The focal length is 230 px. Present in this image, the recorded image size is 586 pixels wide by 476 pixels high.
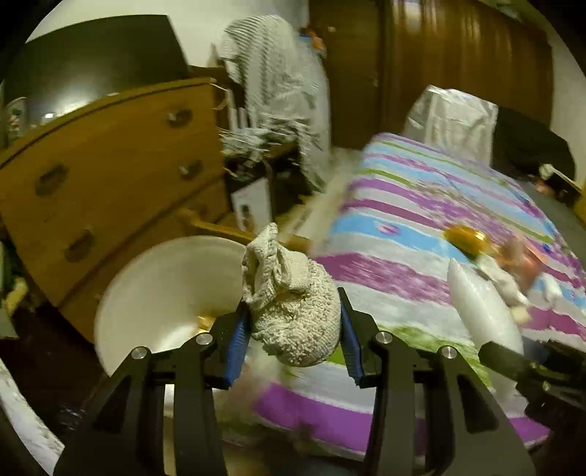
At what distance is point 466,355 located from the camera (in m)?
0.18

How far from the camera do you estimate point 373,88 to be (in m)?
2.01

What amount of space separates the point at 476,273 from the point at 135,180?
827mm

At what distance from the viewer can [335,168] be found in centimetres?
200.3

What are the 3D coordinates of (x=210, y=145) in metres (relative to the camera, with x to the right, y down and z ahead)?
(-0.316, -0.361, 0.741)

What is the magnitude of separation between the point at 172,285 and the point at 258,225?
83.9cm

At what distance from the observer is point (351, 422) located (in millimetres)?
154

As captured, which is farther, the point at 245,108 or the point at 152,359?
the point at 245,108

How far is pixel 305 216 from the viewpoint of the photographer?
4.487 ft

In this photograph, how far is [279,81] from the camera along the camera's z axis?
1109 millimetres

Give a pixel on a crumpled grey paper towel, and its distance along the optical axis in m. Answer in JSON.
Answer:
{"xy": [293, 308], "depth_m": 0.090}

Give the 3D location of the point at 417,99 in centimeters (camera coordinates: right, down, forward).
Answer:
(112.4, -131.9, 152.8)

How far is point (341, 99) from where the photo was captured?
2.22m

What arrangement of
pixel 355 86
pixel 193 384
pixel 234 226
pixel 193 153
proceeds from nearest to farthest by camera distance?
pixel 193 384, pixel 193 153, pixel 234 226, pixel 355 86

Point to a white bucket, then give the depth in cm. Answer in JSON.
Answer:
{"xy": [158, 289], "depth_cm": 31.8}

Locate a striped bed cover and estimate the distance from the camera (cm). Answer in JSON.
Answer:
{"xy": [421, 234], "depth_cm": 37.8}

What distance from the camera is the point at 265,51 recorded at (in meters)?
1.00

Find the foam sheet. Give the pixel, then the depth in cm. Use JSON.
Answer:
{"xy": [480, 304], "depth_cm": 12.3}

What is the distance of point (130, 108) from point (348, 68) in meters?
2.50

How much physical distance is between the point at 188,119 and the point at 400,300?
77.1 centimetres

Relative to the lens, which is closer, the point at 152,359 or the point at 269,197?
the point at 152,359
